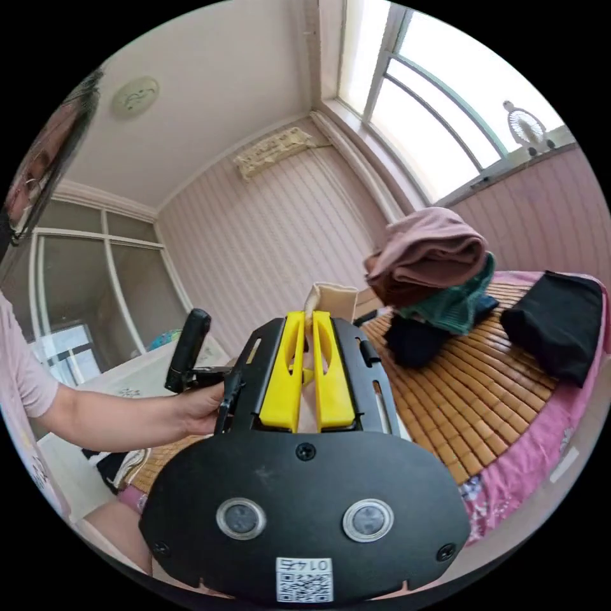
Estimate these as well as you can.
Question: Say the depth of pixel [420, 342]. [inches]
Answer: Pixel [420, 342] sits about 16.7 in away.

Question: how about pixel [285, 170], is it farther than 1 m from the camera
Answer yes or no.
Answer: Yes.

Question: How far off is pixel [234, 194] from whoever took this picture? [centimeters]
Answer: The camera is 209.0 cm from pixel [234, 194].

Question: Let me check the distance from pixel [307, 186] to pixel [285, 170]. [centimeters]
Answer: Roughly 41.5 cm.

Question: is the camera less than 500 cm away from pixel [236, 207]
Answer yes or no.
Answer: Yes.

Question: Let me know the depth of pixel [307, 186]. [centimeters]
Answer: Somewhere near 201.7 cm.

